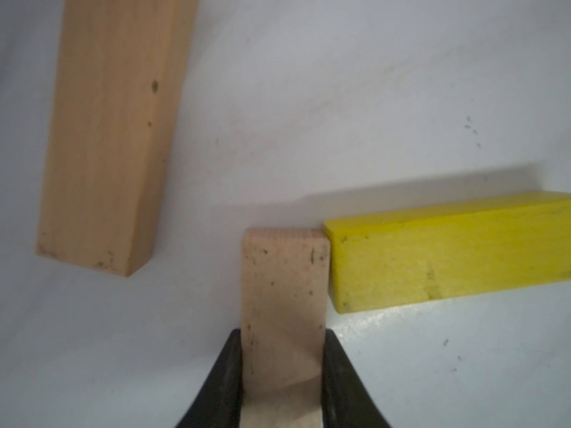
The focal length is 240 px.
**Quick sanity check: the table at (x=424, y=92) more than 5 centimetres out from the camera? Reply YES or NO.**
YES

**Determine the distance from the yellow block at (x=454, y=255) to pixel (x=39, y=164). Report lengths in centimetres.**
14.3

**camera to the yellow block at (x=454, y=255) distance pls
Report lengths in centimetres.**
8.2

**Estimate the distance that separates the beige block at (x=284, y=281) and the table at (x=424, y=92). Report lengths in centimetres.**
7.6

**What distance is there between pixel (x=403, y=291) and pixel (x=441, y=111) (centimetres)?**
6.0

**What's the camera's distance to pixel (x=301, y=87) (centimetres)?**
7.9

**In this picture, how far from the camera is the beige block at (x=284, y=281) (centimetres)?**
7.6

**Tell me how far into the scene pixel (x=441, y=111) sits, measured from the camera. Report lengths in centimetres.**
8.3

